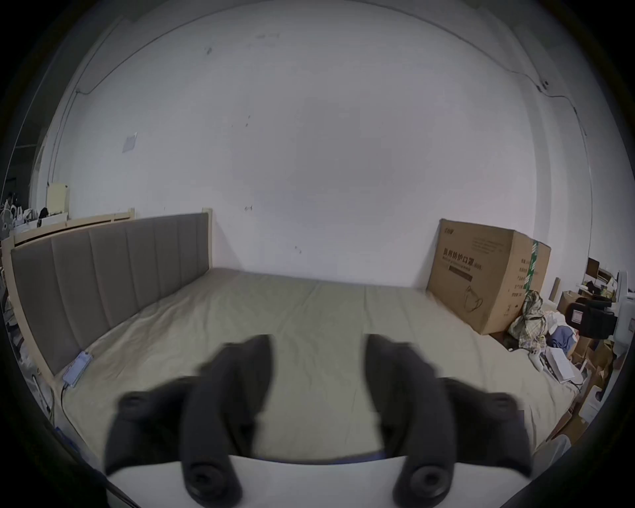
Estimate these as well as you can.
Which one is more distant from the lens: pixel x=251, y=179 or pixel x=320, y=327? Pixel x=251, y=179.
How far away does pixel x=391, y=208 sit from the point where this was shot? Answer in mm. 1076mm.
Checking: how far is pixel x=270, y=187 from my camera right now? Answer in mm. 1054mm.
Estimate the real-world distance between pixel x=391, y=208 and pixel x=460, y=217. Answer in mm. 567mm.
how far away is pixel x=407, y=153 from the camera in this shot
Answer in mm. 988mm.
Could you work out the distance between pixel x=357, y=121 and pixel x=320, y=327? Answer in mm. 1145mm.
